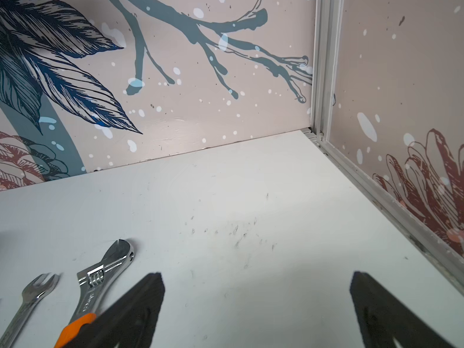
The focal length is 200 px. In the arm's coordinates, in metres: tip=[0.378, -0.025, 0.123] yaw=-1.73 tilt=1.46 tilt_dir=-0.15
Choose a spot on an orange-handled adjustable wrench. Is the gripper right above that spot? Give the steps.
Orange-handled adjustable wrench: pixel (103, 276)
Spot straight below the gripper: below the picture
Error right in the picture ≈ -0.177 m
Error up in the picture ≈ 0.072 m
Picture right, in the arm's axes = (cos(yaw), sin(yaw)) = (cos(-1.73), sin(-1.73)) = (-0.159, -0.987)
Picture up, in the arm's axes = (-sin(yaw), cos(yaw)) = (0.987, -0.159)
Move = error right * picture right + error up * picture up = -0.177 * (-0.159, -0.987) + 0.072 * (0.987, -0.159) = (0.099, 0.163) m
New position = tip + move = (0.378, -0.025) + (0.099, 0.163) = (0.477, 0.138) m
Length of the move = sqrt(0.099^2 + 0.163^2) = 0.191 m
Lined up (within 0.02 m)? 0.191 >= 0.02, so no
